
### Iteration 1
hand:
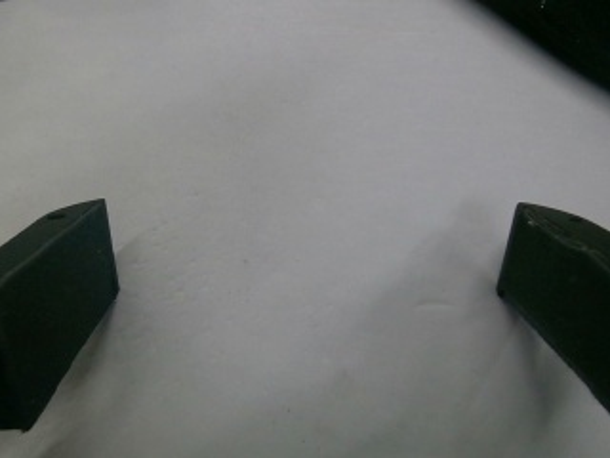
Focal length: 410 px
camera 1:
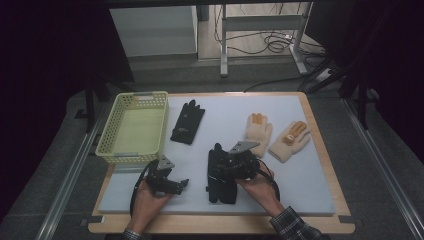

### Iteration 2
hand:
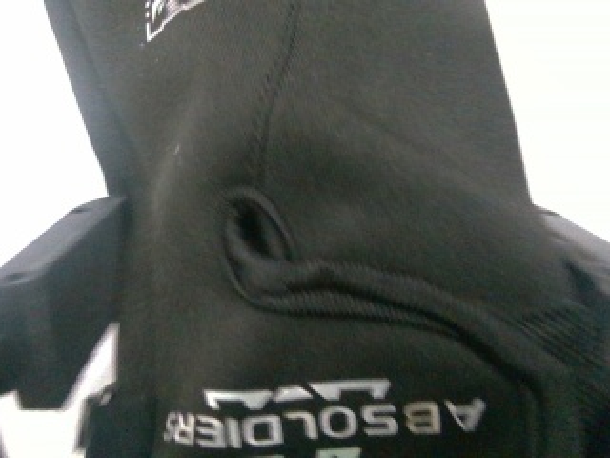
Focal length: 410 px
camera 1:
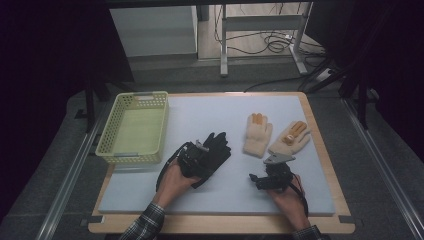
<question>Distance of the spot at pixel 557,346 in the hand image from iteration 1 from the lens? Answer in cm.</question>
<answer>7.5</answer>
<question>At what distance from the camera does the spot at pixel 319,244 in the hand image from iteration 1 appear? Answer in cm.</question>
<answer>10.1</answer>
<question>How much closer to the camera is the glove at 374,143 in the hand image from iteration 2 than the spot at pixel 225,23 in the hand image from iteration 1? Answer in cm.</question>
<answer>5.4</answer>
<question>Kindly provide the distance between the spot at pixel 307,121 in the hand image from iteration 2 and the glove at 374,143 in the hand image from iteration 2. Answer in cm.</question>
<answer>1.3</answer>
